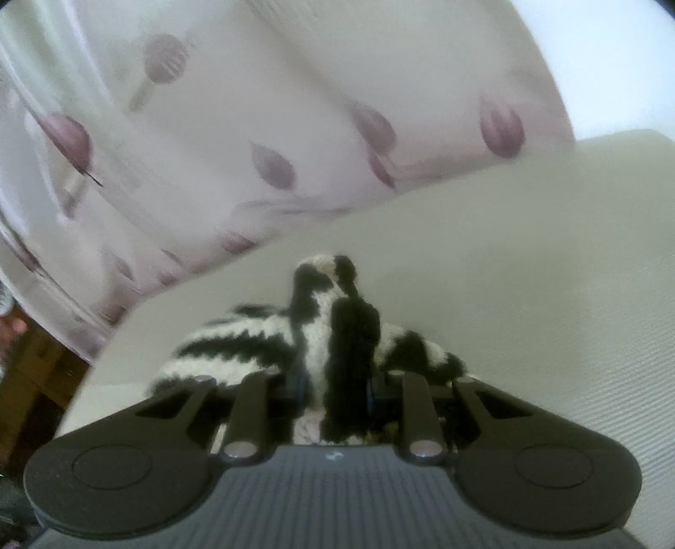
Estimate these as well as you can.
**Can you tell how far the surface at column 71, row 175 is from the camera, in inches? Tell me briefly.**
From the viewpoint of this photo, the surface at column 71, row 175 is 18.0 inches away.

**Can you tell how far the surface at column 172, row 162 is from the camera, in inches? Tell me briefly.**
From the viewpoint of this photo, the surface at column 172, row 162 is 15.8 inches away.

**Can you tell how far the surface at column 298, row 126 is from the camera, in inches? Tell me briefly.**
From the viewpoint of this photo, the surface at column 298, row 126 is 14.0 inches away.

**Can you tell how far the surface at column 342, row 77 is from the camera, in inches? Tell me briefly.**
From the viewpoint of this photo, the surface at column 342, row 77 is 10.7 inches away.

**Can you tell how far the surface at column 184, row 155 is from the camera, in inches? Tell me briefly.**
From the viewpoint of this photo, the surface at column 184, row 155 is 15.6 inches away.

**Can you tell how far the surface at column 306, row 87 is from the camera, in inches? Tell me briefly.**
From the viewpoint of this photo, the surface at column 306, row 87 is 12.4 inches away.

